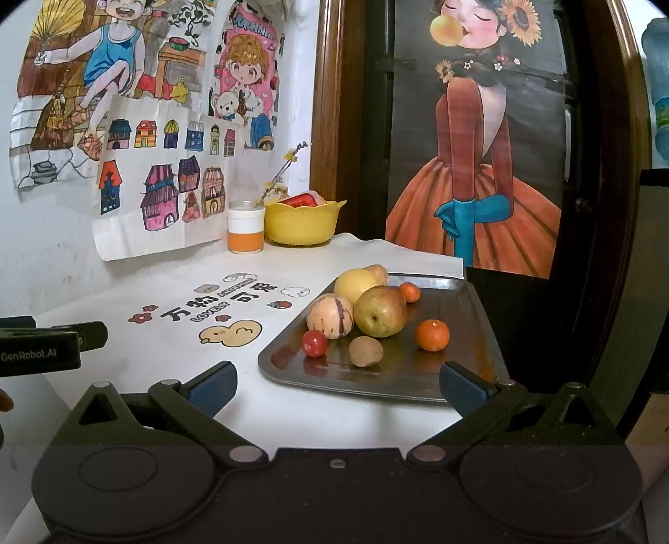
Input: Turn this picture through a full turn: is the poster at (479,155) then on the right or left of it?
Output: right
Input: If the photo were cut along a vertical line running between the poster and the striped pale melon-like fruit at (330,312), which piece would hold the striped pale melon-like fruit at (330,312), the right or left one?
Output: left
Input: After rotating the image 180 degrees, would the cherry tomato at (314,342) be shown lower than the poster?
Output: no
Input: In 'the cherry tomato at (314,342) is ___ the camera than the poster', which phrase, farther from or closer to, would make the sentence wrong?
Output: farther from
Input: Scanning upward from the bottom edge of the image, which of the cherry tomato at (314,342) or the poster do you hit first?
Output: the cherry tomato
